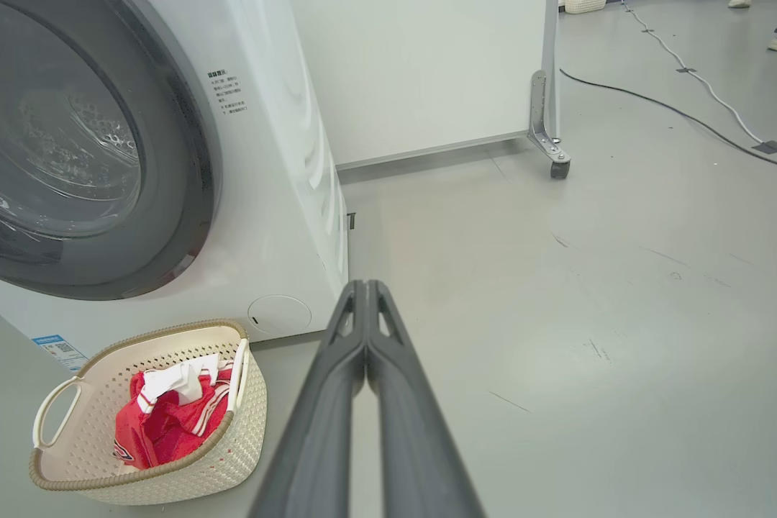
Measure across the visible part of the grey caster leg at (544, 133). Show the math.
Real size ≈ 24.2 cm
Opposite edges: (531, 87), (558, 178)
Size in the image = sqrt((558 - 531)^2 + (178 - 87)^2) = 95 px
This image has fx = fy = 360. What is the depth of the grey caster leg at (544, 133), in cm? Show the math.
Distance = focal length * real size / size in the image = 360 * 24.2 / 95 = 91.7 cm
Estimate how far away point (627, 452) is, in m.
0.405
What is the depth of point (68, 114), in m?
0.412
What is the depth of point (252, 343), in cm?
66.6
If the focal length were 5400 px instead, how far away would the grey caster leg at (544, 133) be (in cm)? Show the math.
Distance = focal length * real size / size in the image = 5400 * 24.2 / 95 = 1375.6 cm
